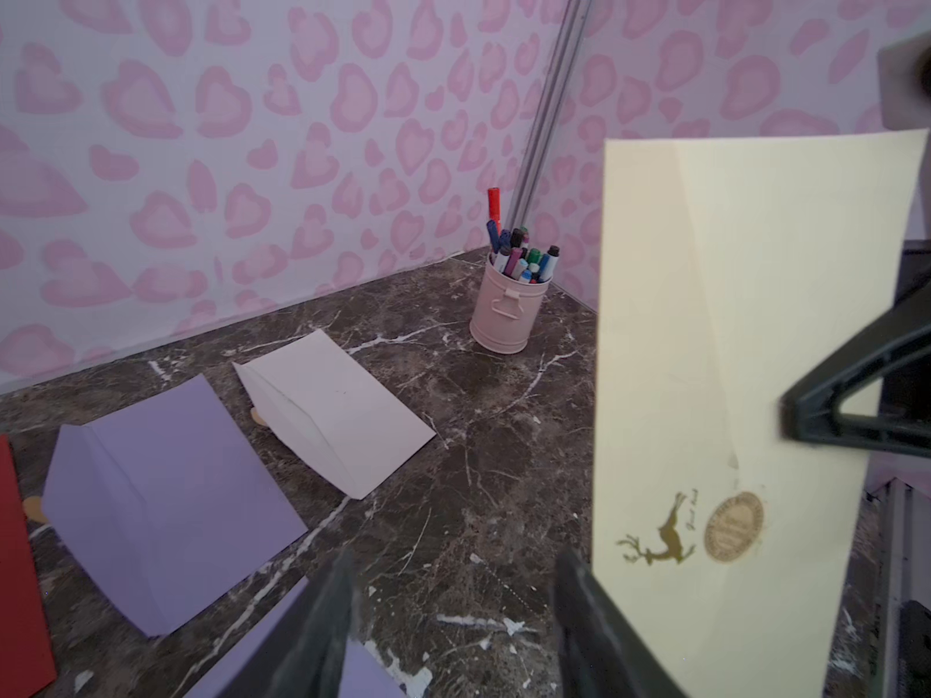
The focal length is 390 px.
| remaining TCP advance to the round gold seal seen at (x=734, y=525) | 2.8 centimeters |
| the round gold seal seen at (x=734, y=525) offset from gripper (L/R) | right by 9.3 centimeters |
